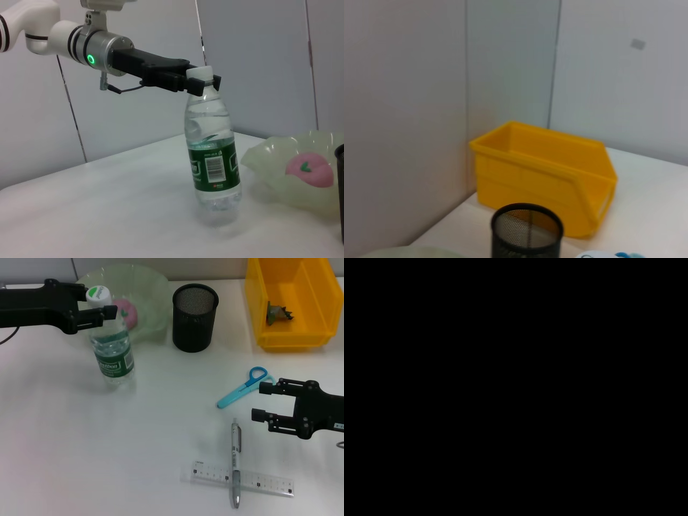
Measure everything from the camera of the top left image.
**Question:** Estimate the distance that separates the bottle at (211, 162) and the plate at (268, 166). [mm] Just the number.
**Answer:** 175

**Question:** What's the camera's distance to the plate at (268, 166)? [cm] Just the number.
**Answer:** 53.4

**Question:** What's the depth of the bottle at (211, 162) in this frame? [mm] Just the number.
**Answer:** 398

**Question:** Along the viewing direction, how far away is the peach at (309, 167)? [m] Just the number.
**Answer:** 0.464

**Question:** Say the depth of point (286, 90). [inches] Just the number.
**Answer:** 27.2

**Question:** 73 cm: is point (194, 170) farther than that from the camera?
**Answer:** nope

